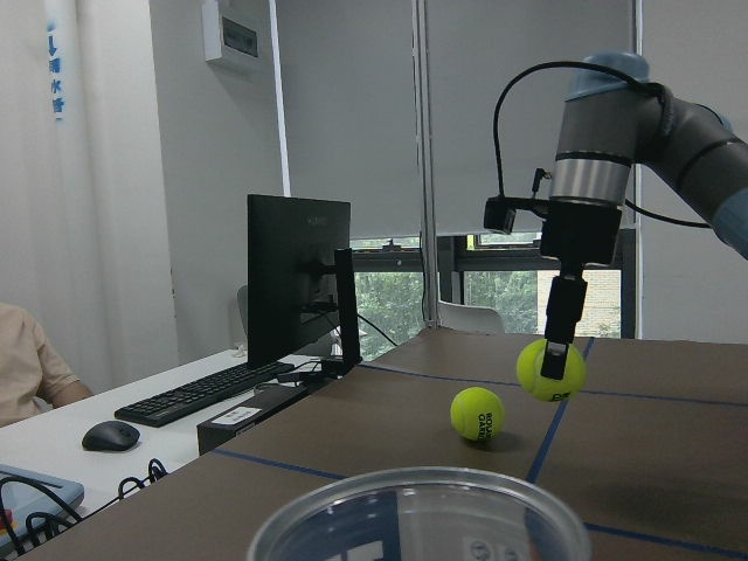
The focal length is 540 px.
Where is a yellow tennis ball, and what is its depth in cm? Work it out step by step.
Position in the image: (476, 411)
Opposite edges: (450, 413), (504, 413)
Size in pixels = 504 − 450 = 54 px
True size ≈ 6.8 cm
Distance = focal length × true size / size in pixels = 540 × 6.8 / 54 = 68.0 cm
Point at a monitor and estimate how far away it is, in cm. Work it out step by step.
Position in the image: (299, 262)
Opposite edges: (303, 199), (303, 345)
Size in pixels = 345 − 199 = 146 px
True size ≈ 30.8 cm
Distance = focal length × true size / size in pixels = 540 × 30.8 / 146 = 113.9 cm
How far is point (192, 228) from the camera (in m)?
2.321
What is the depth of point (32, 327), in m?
1.562
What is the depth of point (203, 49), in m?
2.380
